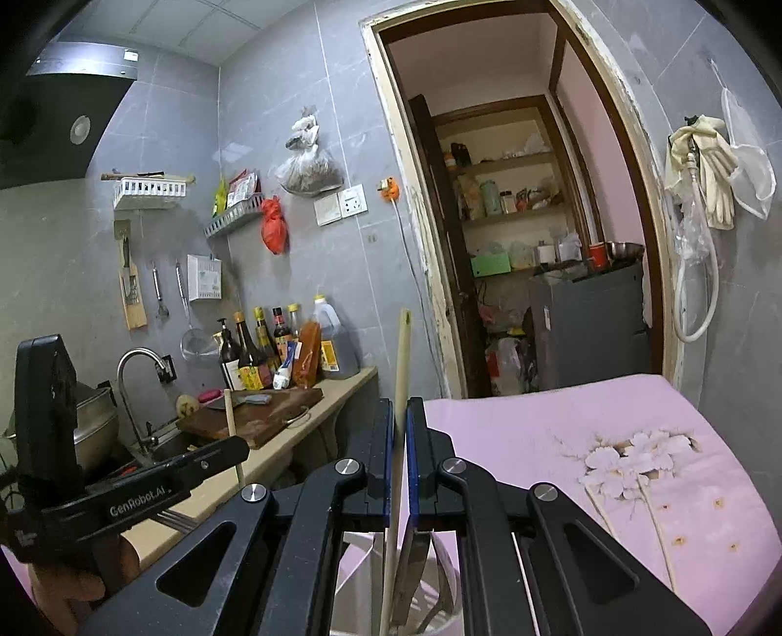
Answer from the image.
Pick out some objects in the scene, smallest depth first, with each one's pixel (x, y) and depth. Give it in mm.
wooden cutting board: [257, 424]; 571 mm
large plastic oil jug: [338, 357]; 855 mm
red plastic bag: [274, 232]; 866 mm
metal strainer: [199, 348]; 870 mm

